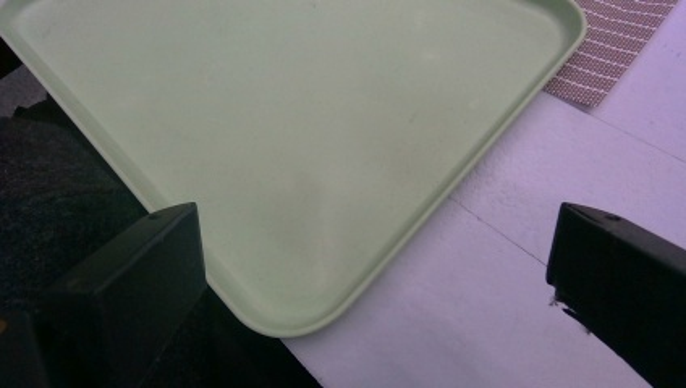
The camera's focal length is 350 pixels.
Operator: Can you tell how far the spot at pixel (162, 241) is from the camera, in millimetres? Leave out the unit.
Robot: 73
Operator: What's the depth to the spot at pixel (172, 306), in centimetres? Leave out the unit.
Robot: 7.6
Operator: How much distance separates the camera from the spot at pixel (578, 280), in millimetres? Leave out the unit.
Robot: 83
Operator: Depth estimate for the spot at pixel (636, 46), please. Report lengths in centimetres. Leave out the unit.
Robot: 21.1
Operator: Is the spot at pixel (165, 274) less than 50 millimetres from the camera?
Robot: no
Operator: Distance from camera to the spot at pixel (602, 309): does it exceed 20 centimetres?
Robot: no
